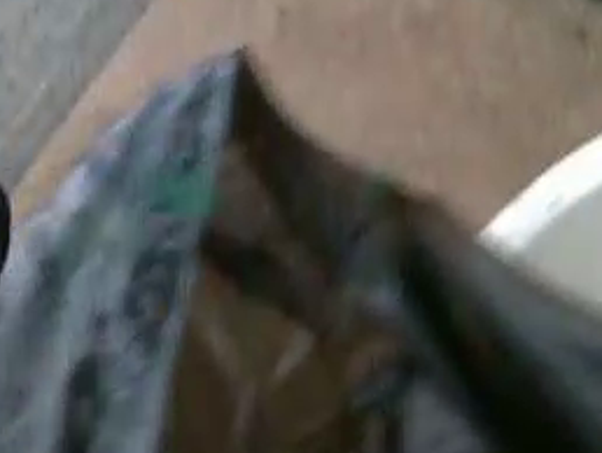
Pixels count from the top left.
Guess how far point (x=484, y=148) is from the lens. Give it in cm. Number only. 56.5
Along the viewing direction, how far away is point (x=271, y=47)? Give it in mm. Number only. 629
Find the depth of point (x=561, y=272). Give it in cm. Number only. 22.8
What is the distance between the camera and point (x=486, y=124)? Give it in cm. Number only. 57.1
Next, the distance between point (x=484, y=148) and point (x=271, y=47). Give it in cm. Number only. 18.4
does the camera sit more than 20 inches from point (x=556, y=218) no
